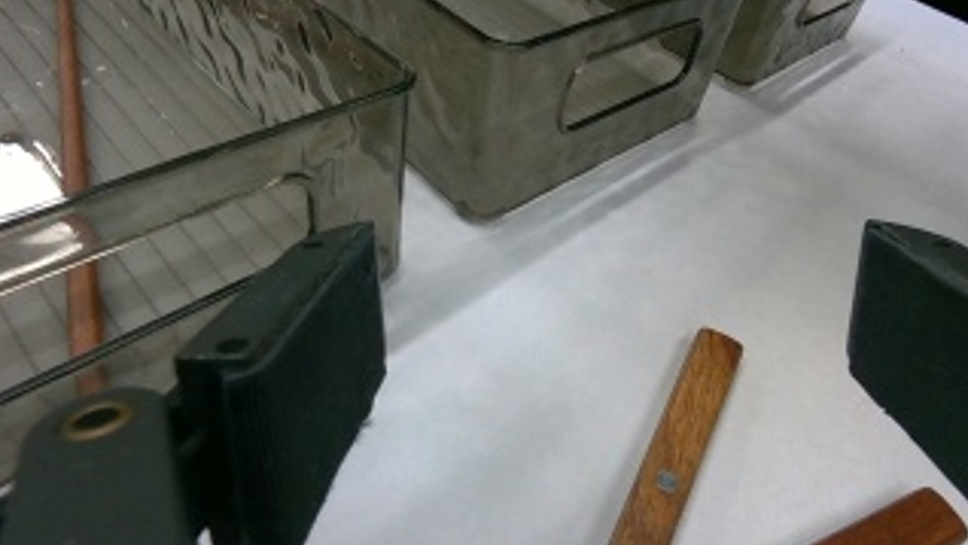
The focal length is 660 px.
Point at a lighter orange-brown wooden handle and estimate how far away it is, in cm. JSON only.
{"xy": [680, 439], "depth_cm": 18.6}
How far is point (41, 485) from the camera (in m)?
0.053
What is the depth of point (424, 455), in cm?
17.9
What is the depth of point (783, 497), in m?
0.191
